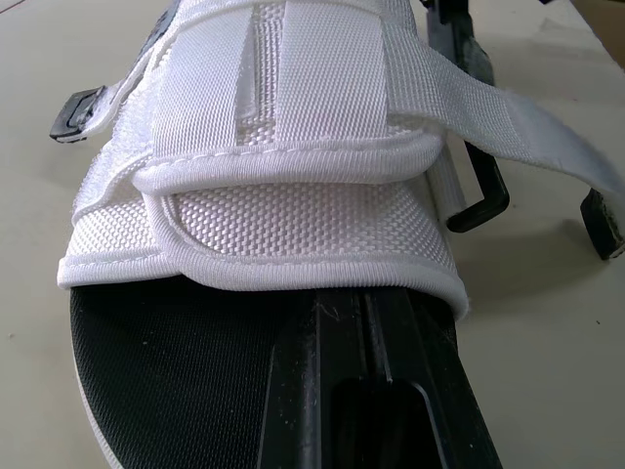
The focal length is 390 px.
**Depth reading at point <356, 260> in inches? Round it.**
Maybe 3 in.

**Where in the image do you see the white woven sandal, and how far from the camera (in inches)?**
<293, 194>, 3 in

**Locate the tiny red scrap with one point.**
This image doesn't seem to have a tiny red scrap in it.

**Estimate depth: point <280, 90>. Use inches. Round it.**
Close to 3 in.

